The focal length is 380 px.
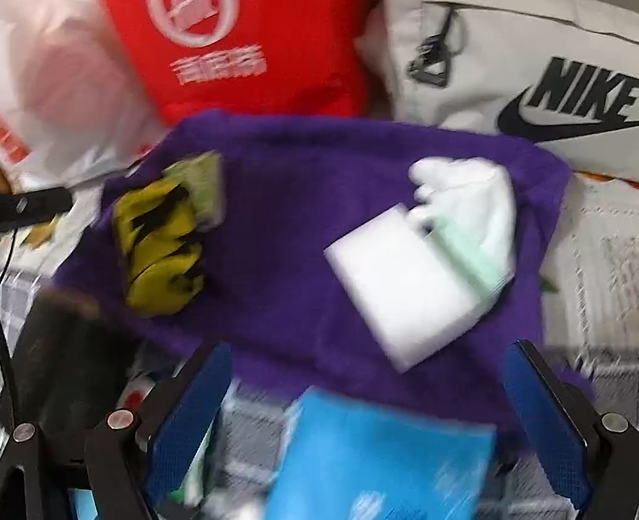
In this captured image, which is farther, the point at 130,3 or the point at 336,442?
the point at 130,3

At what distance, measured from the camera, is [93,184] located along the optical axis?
1.336ft

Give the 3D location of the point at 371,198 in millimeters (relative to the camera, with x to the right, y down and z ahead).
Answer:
(39, -47, 284)

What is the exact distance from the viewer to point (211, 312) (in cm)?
25.8

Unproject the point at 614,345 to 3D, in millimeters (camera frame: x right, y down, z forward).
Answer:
(186, 59, 184)

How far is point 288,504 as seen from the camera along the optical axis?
13.9cm

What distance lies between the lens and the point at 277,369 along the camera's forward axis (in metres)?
0.196

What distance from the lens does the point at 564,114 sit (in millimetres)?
216

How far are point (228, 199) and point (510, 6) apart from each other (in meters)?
0.272

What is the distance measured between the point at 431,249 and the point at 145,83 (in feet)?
1.117

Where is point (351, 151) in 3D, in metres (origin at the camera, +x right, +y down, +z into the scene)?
(0.026, -0.091, 0.307)

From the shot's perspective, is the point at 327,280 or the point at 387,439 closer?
the point at 387,439

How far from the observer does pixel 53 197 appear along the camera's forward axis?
0.631ft

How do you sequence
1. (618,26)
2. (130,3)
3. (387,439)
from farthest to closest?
(130,3), (618,26), (387,439)

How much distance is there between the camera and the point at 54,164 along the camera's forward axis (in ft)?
1.145

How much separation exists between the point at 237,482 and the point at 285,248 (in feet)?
0.547

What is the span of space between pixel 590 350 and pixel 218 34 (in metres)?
0.358

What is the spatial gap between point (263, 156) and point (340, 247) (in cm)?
15.7

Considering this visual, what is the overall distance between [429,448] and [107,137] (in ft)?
1.370

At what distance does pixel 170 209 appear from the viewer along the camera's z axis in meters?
0.274

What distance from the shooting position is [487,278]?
0.196 m

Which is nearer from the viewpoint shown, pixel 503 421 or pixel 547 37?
pixel 503 421

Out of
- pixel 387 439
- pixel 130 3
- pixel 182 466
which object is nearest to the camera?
pixel 182 466
